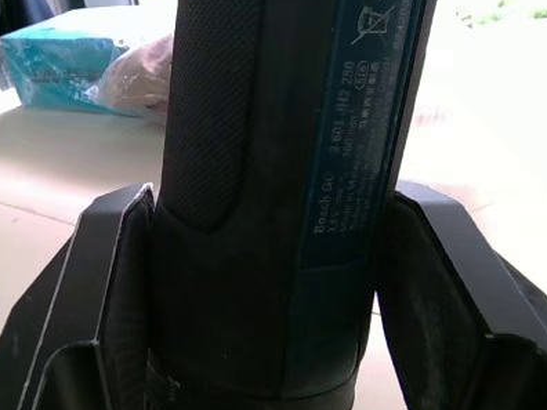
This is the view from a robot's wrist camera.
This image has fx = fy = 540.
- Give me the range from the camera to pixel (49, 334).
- It's 0.059m away.
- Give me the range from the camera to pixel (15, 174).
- It's 0.475m away.
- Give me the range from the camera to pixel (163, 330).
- It's 0.083m away.
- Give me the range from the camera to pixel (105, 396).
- It's 0.060m away.
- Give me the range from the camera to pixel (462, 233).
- It's 0.074m away.
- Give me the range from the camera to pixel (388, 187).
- It's 0.077m away.
